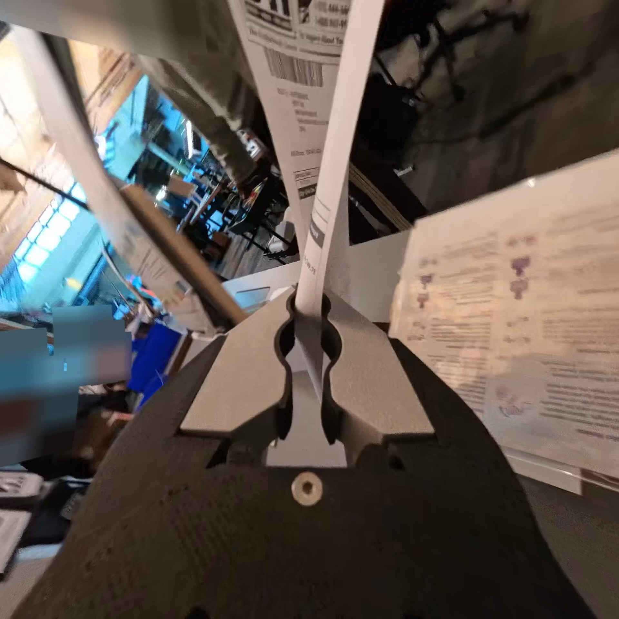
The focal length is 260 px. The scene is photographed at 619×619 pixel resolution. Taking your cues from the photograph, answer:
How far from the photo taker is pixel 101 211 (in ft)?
1.28

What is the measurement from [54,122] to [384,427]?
49.5 centimetres

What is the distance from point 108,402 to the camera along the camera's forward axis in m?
1.00

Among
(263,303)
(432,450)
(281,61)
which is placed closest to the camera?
(432,450)

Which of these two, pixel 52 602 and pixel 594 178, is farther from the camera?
pixel 594 178

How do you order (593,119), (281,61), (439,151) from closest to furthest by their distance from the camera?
(281,61) → (593,119) → (439,151)

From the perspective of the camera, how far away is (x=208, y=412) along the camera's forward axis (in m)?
0.07

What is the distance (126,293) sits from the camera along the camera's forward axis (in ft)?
14.47

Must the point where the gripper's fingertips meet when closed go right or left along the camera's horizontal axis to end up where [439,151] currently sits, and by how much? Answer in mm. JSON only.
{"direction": "right", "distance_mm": 743}

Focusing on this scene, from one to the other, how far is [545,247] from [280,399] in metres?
0.31

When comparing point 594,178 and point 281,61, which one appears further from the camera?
point 594,178

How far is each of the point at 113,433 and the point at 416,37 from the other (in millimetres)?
2474

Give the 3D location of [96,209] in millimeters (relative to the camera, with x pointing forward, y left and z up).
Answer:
(398, 327, 154)

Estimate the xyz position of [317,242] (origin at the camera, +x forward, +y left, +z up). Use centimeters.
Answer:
(9.7, -0.3, 2.5)

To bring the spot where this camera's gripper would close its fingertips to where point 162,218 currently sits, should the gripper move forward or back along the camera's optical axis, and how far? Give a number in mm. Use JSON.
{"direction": "forward", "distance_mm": 137}

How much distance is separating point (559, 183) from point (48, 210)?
23.601ft

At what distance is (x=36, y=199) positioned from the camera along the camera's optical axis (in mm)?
4810

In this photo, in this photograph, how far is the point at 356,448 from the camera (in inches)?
2.86

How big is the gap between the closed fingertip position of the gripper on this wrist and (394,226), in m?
1.49

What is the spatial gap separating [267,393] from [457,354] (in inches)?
10.04

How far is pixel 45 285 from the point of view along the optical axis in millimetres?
4980

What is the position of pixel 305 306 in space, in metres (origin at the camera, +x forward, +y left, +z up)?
(0.114, 0.002, 0.001)

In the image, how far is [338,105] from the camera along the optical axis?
0.246ft

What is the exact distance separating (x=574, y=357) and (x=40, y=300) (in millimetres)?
7089

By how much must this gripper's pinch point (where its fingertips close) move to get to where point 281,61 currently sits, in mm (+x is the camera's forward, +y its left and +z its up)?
(-61, 10, 73)

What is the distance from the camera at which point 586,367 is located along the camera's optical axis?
194 mm

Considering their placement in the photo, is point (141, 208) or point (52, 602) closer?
point (52, 602)
